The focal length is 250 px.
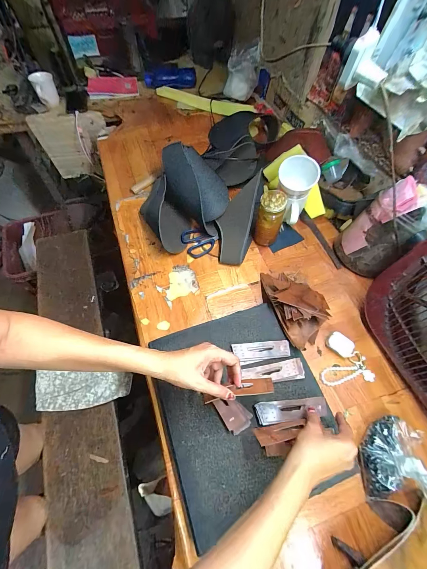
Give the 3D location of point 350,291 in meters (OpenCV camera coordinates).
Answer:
(0.331, 0.016, 0.607)

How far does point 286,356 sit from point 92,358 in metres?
0.35

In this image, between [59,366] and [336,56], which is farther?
[336,56]

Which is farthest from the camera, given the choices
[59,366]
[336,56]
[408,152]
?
[336,56]

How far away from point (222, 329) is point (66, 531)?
1.994 feet

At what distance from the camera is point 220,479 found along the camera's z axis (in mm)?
409

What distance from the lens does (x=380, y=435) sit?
449 millimetres

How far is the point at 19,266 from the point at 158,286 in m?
1.09

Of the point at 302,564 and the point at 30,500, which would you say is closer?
the point at 302,564

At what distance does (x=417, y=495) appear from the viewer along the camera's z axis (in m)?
0.43

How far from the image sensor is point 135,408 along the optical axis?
1105mm

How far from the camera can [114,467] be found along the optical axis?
0.66 meters

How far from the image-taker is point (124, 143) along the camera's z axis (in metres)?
0.87

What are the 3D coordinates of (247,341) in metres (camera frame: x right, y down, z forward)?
(0.071, 0.118, 0.522)

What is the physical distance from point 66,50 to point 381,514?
1.80m

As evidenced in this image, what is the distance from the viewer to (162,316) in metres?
0.57

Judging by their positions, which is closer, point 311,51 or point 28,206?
point 311,51

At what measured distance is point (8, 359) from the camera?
0.33m

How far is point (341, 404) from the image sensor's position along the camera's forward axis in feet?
1.63

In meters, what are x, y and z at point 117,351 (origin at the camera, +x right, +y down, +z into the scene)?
(-0.139, 0.097, 0.363)

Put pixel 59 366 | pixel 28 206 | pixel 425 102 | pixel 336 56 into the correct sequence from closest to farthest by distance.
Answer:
1. pixel 59 366
2. pixel 425 102
3. pixel 336 56
4. pixel 28 206

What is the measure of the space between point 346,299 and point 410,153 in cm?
36.3

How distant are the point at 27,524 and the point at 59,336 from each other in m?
0.54
